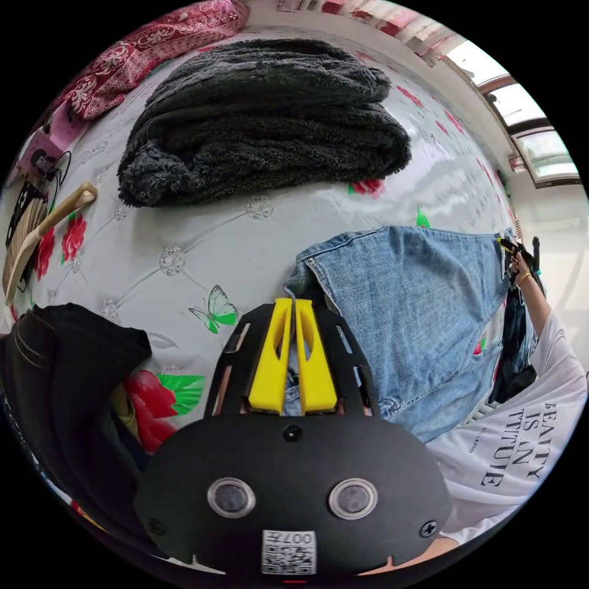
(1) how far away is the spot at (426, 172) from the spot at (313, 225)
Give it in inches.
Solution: 16
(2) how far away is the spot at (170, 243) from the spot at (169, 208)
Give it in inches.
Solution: 2
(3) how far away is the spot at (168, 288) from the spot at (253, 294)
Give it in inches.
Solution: 4
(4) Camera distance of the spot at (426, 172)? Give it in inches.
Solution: 12
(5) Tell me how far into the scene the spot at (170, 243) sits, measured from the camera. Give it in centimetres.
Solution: 18
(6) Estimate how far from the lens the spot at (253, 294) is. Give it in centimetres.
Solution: 21
